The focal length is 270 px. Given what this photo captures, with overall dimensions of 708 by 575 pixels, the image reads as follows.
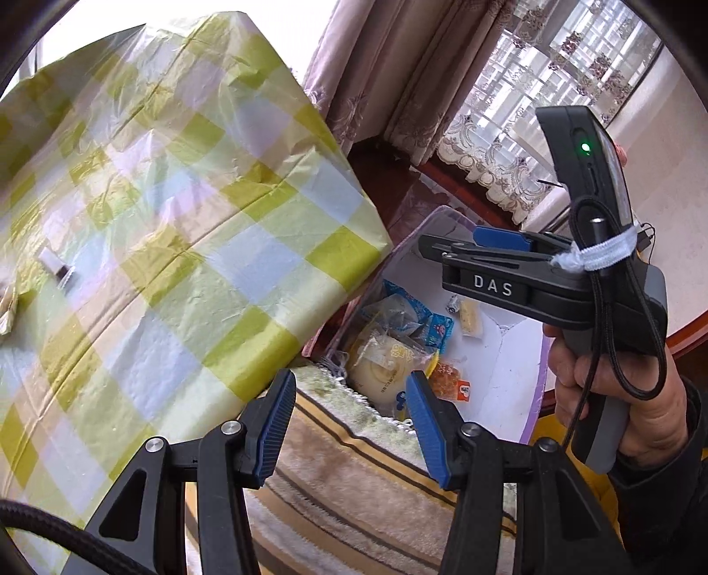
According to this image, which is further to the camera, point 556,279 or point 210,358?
point 210,358

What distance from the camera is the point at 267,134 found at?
225mm

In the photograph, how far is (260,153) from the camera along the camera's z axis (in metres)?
0.232

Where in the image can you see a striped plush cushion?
[345,460]

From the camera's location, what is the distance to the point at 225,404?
0.150 meters

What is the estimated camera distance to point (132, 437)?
4.62 inches

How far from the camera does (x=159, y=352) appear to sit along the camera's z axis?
0.487ft

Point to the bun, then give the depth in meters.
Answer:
[385, 367], 0.253 meters

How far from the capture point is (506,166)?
122.1cm

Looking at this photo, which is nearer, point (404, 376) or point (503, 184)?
point (404, 376)

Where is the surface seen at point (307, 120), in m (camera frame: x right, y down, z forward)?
(-0.040, -0.177, 0.217)

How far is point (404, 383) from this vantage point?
266mm

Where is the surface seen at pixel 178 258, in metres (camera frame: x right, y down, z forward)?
(-0.132, -0.036, 0.180)

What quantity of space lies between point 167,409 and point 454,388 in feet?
1.001

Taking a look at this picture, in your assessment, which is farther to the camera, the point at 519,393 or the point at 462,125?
the point at 462,125

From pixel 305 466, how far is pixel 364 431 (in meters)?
0.043

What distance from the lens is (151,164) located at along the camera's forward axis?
20.5 cm

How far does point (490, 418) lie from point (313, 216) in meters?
0.348

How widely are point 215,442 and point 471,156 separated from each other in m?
1.723
